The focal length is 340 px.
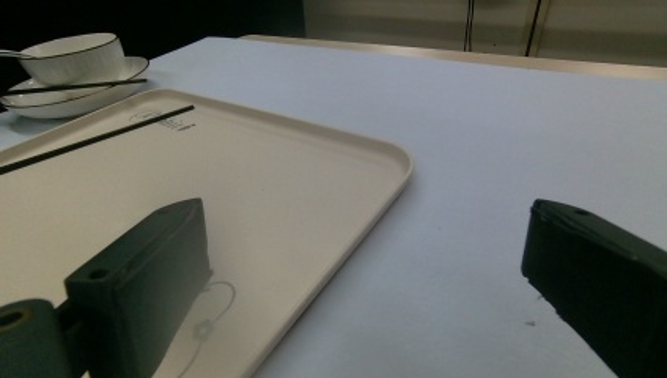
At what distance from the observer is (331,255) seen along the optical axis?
0.20m

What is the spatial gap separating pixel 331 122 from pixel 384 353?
9.14 inches

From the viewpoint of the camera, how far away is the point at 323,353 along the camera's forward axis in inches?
6.21

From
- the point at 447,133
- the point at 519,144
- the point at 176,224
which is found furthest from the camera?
the point at 447,133

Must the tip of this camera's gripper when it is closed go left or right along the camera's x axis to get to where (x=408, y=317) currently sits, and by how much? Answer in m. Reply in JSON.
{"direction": "right", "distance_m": 0.028}

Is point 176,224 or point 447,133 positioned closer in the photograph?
point 176,224

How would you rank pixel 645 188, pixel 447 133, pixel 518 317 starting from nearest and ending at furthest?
pixel 518 317 < pixel 645 188 < pixel 447 133

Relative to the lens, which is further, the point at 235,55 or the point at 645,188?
the point at 235,55

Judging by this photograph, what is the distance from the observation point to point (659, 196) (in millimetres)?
212

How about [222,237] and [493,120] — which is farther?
[493,120]

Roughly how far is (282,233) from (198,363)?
86mm

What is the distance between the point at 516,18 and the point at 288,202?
1.44 metres

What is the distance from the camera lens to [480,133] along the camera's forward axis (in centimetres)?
29.3

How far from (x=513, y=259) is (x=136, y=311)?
18.5 cm

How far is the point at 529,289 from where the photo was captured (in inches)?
6.72

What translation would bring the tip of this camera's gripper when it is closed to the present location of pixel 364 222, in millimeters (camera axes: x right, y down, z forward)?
(10, 14, 94)

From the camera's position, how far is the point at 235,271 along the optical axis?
0.651 ft

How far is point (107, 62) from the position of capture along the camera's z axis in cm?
43.6

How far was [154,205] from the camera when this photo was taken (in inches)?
10.11

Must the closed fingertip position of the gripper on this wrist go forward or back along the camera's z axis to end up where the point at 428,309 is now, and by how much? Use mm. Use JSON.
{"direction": "forward", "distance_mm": 56}

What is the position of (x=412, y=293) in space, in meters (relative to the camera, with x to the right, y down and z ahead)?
(0.042, 0.055, 0.177)

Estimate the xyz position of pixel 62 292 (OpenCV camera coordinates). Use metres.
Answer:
(-0.158, 0.060, 0.198)

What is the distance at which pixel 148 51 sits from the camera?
0.91 meters

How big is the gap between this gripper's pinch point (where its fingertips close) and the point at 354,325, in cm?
8.1

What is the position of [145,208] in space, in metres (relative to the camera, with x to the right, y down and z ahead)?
(-0.141, 0.015, 0.256)

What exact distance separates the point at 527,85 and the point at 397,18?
4.381 ft

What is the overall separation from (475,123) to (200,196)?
0.796 ft
